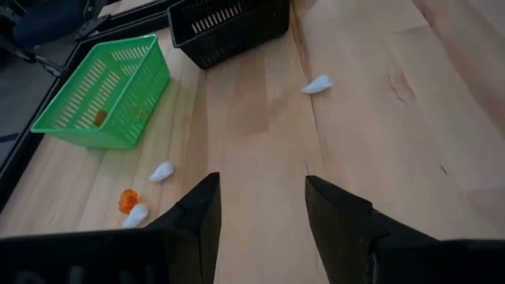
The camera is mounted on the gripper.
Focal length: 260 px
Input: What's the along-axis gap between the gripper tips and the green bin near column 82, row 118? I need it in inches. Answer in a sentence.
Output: Looking down the gripper's axis, the fingertips are behind the green bin near column 82, row 118 by 9.0 in.
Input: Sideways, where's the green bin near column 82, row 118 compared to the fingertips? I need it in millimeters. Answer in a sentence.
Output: In the left-right direction, the green bin near column 82, row 118 is displaced from the claw by 237 mm left.
